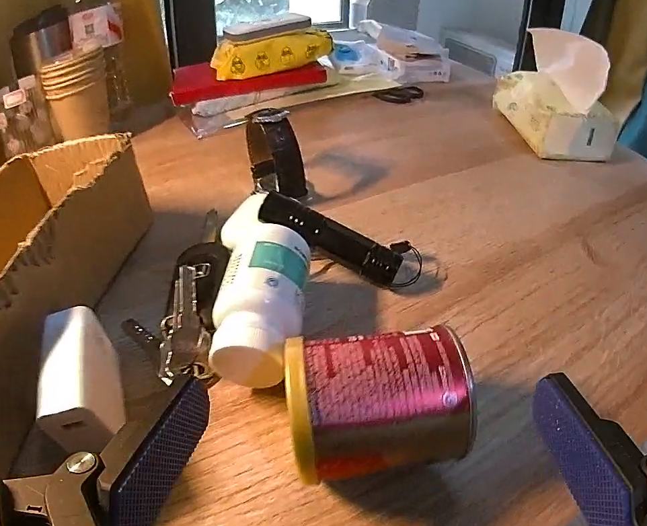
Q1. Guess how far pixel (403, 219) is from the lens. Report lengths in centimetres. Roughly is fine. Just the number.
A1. 28

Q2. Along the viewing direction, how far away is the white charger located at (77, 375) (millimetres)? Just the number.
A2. 141

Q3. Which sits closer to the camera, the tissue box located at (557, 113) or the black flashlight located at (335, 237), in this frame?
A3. black flashlight

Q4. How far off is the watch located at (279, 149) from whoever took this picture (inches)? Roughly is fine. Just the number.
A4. 11

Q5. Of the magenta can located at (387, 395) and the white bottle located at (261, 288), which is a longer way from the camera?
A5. white bottle

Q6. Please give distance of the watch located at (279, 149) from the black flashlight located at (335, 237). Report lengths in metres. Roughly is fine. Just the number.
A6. 0.08

